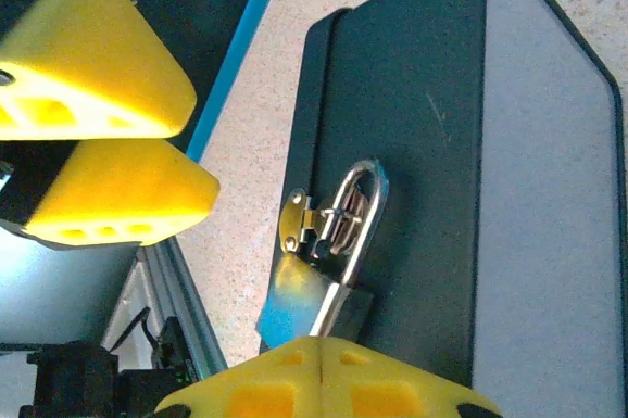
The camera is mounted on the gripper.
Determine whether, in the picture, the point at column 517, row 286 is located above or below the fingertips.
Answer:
Above.
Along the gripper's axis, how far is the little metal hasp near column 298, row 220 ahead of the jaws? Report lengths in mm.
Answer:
About 46 mm.
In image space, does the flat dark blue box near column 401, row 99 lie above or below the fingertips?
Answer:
Above.
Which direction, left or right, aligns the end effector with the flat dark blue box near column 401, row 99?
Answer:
Right.
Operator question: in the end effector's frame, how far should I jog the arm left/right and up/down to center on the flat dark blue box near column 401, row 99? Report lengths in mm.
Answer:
23 mm right and 44 mm up.
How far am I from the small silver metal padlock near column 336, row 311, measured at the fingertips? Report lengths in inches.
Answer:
About 0.6 in.
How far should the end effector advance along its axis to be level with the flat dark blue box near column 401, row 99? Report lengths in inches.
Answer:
About 2.1 in.
